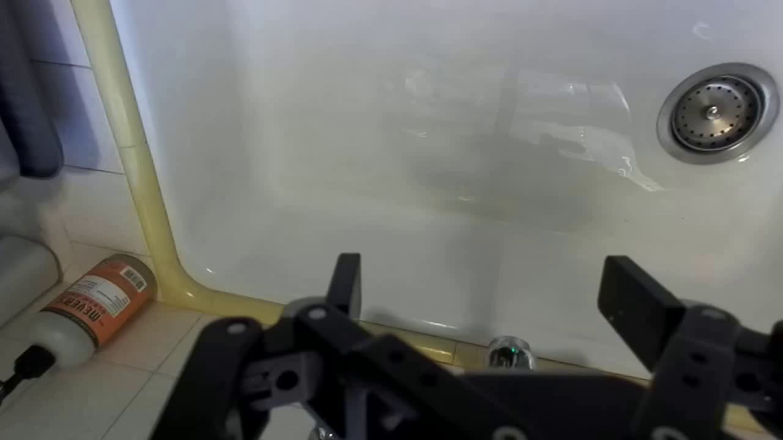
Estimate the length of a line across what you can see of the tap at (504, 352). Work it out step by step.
Actual size ≈ 2.1 cm
Edges: (489, 352), (531, 352)
Size in pixels = 531 − 489 = 42 px
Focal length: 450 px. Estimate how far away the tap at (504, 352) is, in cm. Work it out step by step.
Depth = focal length × actual size / size in pixels = 450 × 2.1 / 42 = 22.5 cm
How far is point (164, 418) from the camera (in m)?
0.08
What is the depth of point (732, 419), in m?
0.46
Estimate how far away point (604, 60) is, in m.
0.47
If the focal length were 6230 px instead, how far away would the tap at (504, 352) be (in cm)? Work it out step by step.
Depth = focal length × actual size / size in pixels = 6230 × 2.1 / 42 = 311.5 cm
